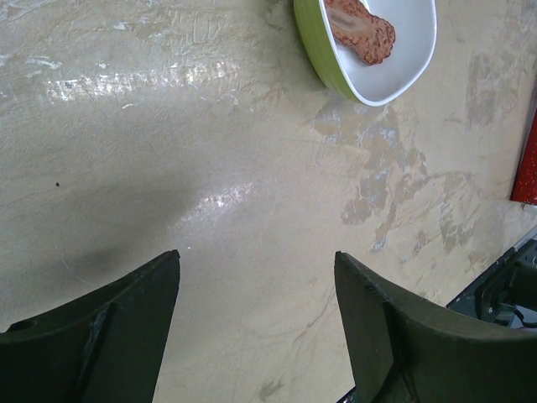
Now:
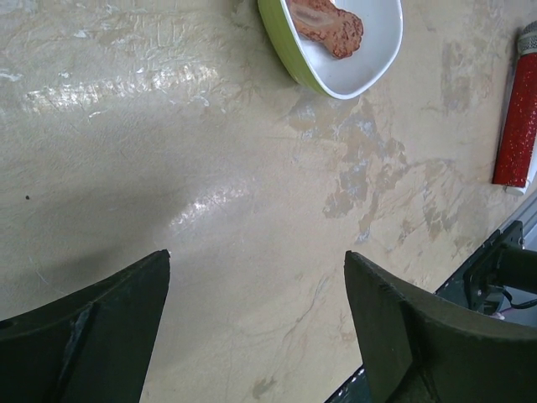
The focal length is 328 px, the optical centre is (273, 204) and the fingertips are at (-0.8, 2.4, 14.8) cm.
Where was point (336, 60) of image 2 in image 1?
[366, 66]
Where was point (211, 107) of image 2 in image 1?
[240, 105]
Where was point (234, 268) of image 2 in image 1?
[250, 268]
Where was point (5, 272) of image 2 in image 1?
[31, 257]
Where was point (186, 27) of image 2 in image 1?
[222, 25]
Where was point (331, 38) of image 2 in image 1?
[362, 44]
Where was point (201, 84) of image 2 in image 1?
[232, 82]
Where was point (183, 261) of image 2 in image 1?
[201, 258]
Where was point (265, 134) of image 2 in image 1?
[290, 136]
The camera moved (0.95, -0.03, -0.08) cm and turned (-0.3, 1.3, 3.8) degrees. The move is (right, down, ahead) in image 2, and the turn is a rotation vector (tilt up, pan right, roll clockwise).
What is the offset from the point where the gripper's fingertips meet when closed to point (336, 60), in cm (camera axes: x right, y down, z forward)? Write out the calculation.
In image 1: (366, 66)
Lens distortion: small
Without the rotation = (366, 66) rotated by (0.3, -1.3, -3.8) degrees = (349, 59)
Disparity in x = 349 − 336 = 13 px
Pixels from centre = 349 − 273 = 76 px
Depth = (focal length × move right − pixels from centre × move ahead) / disparity = (328 × 0.95 − 76 × (-0.08)) / 13 = (311.6 − (-6.08)) / 13 = 317.68 / 13 = 24.4 cm
Right of the camera = (x − centre x) × depth / focal length = (336 − 273) × 24.4 / 328 = 4.7 cm
Down from the camera = (y − centre y) × depth / focal length = (60 − 204) × 24.4 / 328 = -10.7 cm
Offset = (right, down, depth) − fingertips = (4.7, -10.7, 24.4) − (-0.8, 2.4, 14.8) = (5.5, -13.1, 9.6) cm
Would the fingertips close on that exact spot? no
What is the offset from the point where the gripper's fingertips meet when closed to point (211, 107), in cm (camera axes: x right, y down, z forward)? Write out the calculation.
In image 1: (240, 105)
Lens distortion: small
Without the rotation = (240, 105) rotated by (0.3, -1.3, -3.8) degrees = (226, 106)
Disparity in x = 226 − 211 = 15 px
Pixels from centre = 226 − 273 = -47 px
Depth = (focal length × move right − pixels from centre × move ahead) / disparity = (328 × 0.95 − (-47) × (-0.08)) / 15 = (311.6 − 3.76) / 15 = 307.84 / 15 = 20.5 cm
Right of the camera = (x − centre x) × depth / focal length = (211 − 273) × 20.5 / 328 = -3.9 cm
Down from the camera = (y − centre y) × depth / focal length = (107 − 204) × 20.5 / 328 = -6.1 cm
Offset = (right, down, depth) − fingertips = (-3.9, -6.1, 20.5) − (-0.8, 2.4, 14.8) = (-3.1, -8.5, 5.7) cm
Would the fingertips close on that exact spot? no
